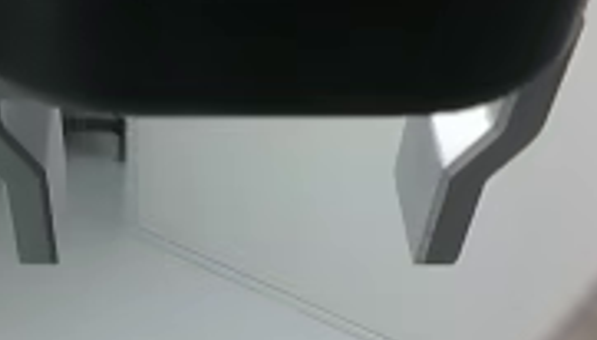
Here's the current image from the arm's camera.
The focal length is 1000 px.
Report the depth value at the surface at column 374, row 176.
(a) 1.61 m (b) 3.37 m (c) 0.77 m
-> a
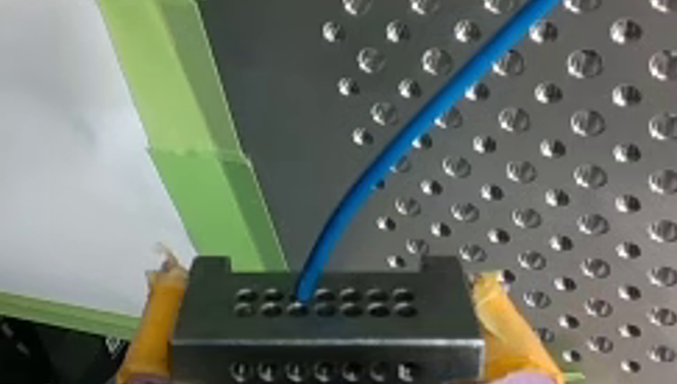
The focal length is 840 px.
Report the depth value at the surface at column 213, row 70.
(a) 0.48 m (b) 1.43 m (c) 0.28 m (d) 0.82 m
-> c
